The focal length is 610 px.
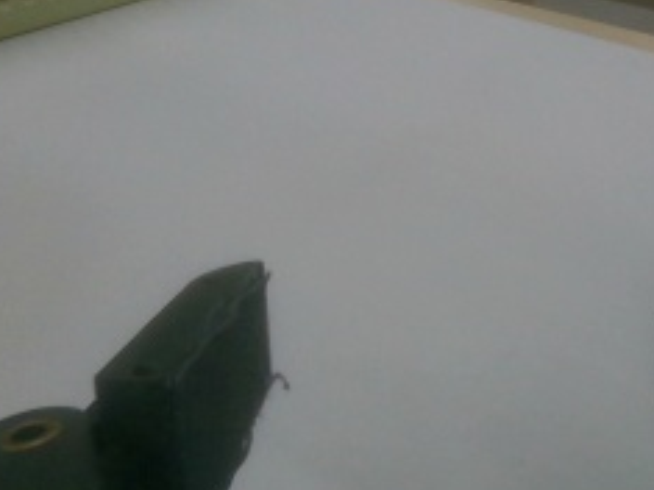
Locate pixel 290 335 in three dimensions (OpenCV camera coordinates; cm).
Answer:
(-1.1, 3.0, 20.2)

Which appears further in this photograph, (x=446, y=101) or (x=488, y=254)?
(x=446, y=101)

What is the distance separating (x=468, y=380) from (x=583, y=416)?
35 millimetres

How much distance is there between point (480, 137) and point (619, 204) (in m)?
0.080

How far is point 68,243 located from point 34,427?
0.194 metres

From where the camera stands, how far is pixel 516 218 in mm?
246

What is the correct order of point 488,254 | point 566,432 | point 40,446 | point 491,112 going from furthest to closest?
point 491,112 → point 488,254 → point 566,432 → point 40,446

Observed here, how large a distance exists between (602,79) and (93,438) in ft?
1.198

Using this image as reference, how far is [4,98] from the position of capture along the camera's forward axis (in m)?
0.353

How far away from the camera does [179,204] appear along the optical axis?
265 mm

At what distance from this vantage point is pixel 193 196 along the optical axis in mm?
269

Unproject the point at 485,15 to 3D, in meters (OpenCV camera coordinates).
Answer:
(0.119, -0.172, 0.443)

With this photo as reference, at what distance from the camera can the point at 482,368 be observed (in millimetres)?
185

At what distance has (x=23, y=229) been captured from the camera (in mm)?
257

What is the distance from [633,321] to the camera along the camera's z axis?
0.641 feet

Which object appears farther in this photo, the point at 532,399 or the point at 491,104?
the point at 491,104

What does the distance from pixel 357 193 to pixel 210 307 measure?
18.7 centimetres

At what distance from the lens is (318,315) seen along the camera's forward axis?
0.683 ft

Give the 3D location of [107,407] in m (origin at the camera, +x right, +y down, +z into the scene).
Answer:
(-0.023, 0.017, 0.067)

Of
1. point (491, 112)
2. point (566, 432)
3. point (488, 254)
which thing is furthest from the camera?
point (491, 112)

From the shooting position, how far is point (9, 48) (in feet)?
1.343

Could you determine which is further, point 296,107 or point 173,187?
point 296,107

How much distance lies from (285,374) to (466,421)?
0.057 meters
